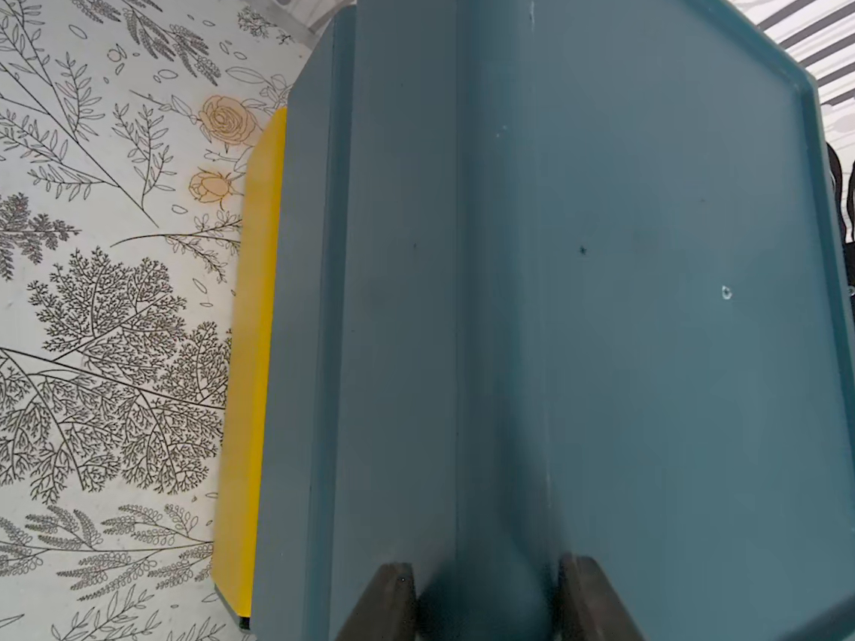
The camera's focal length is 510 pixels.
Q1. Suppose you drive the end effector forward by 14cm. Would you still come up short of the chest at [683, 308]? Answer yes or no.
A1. No.

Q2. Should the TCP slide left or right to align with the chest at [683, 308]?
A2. Right.

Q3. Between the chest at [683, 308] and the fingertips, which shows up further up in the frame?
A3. The chest at [683, 308].

